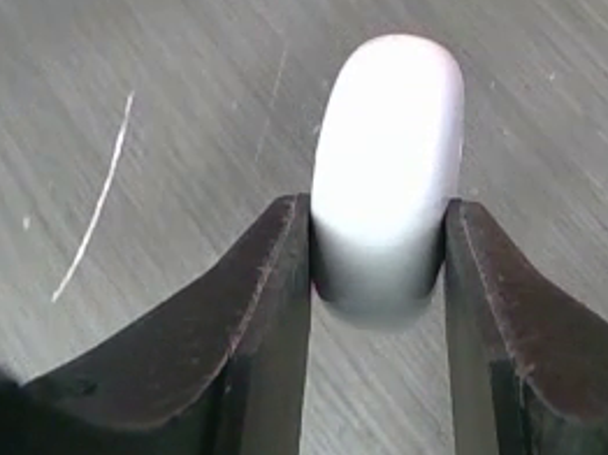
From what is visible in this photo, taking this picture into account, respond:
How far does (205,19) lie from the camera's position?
0.345 metres

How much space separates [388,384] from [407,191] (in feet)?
0.614

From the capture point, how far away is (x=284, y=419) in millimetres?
111

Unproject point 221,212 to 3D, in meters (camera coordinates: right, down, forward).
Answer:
(-0.029, -0.006, 0.330)

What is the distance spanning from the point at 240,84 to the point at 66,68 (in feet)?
0.230

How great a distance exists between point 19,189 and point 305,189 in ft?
0.355

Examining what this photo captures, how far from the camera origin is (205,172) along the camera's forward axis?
33.4 centimetres

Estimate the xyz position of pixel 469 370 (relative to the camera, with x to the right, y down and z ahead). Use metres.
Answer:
(0.018, 0.015, 0.098)

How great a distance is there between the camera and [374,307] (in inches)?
5.38

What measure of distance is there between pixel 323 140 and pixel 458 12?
206 mm

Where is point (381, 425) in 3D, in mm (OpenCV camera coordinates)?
(26, 64, 305)

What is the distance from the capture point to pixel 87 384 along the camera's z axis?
0.078 meters

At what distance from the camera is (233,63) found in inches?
13.36

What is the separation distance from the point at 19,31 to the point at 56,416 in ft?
1.131

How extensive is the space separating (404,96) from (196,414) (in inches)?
2.97

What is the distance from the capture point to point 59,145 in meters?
0.349

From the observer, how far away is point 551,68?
1.023 feet

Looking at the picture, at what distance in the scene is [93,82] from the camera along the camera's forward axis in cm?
35.1
